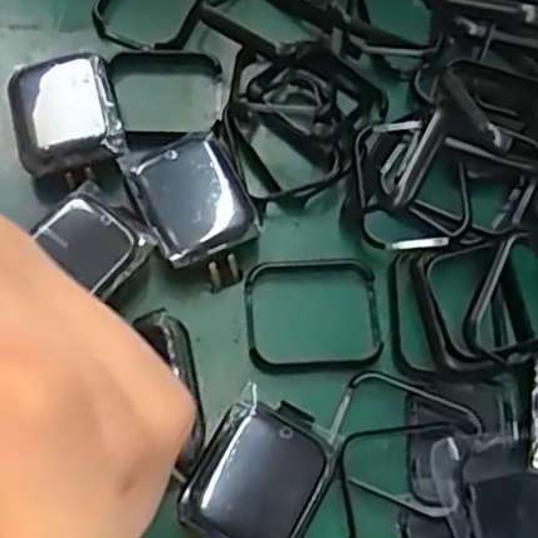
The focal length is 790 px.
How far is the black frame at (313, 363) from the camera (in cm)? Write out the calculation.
Edge pixels: (245, 316), (378, 316)
True size ~ 4.4 cm
Size in pixels = 378 - 245 = 133 px
Depth = focal length * true size / size in pixels = 790 * 4.4 / 133 = 26.1 cm
